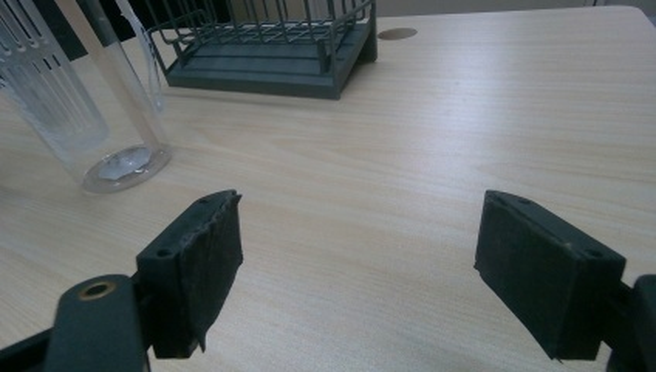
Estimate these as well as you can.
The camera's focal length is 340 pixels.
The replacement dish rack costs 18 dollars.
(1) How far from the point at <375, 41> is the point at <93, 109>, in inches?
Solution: 10.1
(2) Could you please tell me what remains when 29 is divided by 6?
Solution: A remainder of 5
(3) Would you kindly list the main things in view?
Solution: There is a dark wire rack, a clear container holding some utensils, a light wood-grain table and two dark gripper fingers.
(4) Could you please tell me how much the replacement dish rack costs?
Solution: 18 dollars
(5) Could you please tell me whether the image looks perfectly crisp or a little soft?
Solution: The image looks a little soft and grainy.
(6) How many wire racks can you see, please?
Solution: There is one wire rack in view.
